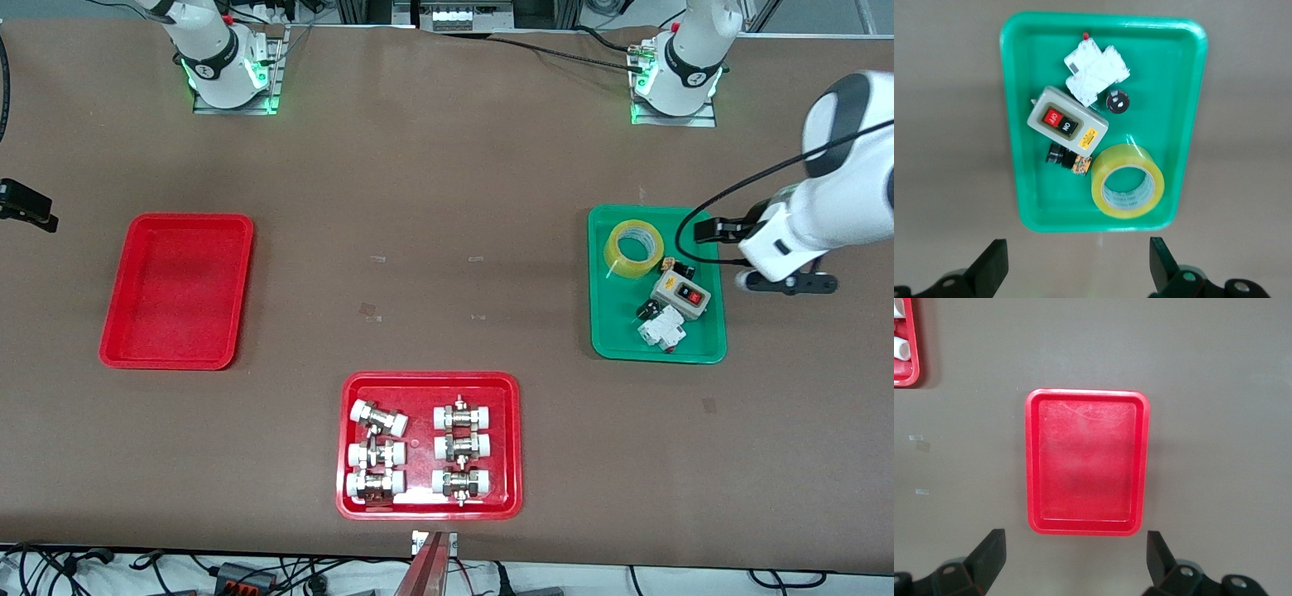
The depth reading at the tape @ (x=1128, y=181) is 16.3 inches.
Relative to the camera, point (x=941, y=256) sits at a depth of 17.9 inches.
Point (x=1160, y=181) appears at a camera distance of 14.3 inches.
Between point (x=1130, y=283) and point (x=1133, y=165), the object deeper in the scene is point (x=1130, y=283).
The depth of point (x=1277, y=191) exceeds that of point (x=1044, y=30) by 5.1 inches.
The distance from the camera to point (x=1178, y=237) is 18.3 inches.
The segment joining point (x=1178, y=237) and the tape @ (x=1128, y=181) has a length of 6.5 inches.
